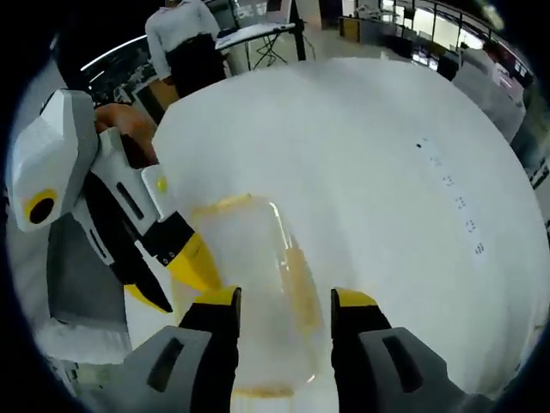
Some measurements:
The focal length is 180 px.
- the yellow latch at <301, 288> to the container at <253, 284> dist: 0.05 m
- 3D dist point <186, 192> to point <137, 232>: 0.21 m
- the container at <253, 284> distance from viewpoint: 0.20 m
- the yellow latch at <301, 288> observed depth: 0.19 m
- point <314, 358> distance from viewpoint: 0.15 m
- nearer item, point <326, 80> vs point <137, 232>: point <137, 232>
